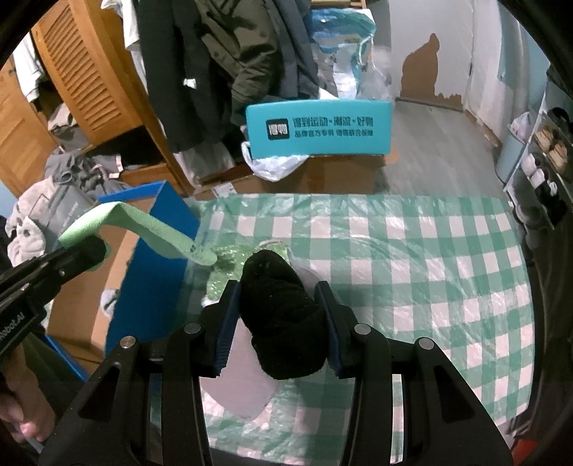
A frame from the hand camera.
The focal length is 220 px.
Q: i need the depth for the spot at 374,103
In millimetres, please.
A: It's about 406 millimetres away.
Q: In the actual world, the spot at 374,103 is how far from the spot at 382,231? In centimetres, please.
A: Close to 31.3 centimetres.
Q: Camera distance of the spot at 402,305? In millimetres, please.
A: Close to 257 millimetres.
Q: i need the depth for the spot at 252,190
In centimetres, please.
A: 77.5 centimetres from the camera.
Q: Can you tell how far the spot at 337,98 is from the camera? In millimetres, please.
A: Approximately 448 millimetres.
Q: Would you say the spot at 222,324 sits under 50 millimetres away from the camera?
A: no
